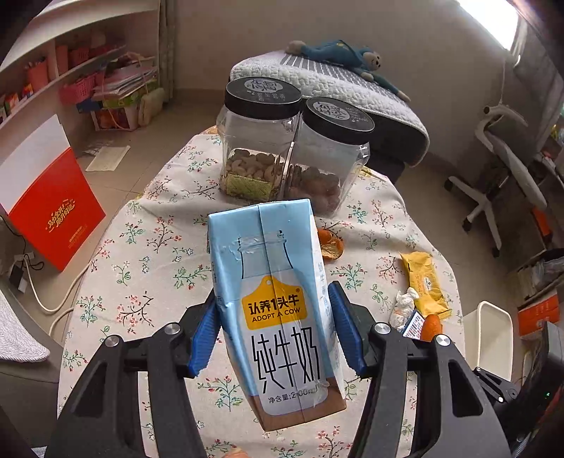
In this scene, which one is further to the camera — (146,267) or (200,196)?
(200,196)

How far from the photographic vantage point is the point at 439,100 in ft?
2.548

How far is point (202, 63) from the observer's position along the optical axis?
845 mm

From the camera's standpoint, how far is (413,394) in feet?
0.630

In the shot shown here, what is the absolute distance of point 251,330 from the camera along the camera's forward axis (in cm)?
9.0

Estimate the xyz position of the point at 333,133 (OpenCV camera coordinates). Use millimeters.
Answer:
(61, -110, 216)

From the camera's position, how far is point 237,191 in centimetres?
31.4

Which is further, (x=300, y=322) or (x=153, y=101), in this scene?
(x=153, y=101)

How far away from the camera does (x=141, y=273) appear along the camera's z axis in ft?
0.764

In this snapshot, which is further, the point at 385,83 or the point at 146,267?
the point at 385,83

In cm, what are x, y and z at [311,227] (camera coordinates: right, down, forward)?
(1.6, -0.3, 10.1)

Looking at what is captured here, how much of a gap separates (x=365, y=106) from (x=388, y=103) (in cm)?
8.1

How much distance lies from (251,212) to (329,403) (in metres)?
0.105

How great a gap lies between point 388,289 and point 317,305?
23.9cm

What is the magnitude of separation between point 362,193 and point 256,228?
32.0 cm

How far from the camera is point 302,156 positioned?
0.253 m

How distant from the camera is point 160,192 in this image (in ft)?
1.025

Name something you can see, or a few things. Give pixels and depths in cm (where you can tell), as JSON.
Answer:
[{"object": "light blue milk carton", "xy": [279, 310], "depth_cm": 9.3}, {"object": "office chair", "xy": [501, 176]}, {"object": "red box", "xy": [53, 211]}, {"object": "floral tablecloth", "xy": [148, 247], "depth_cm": 25.4}]
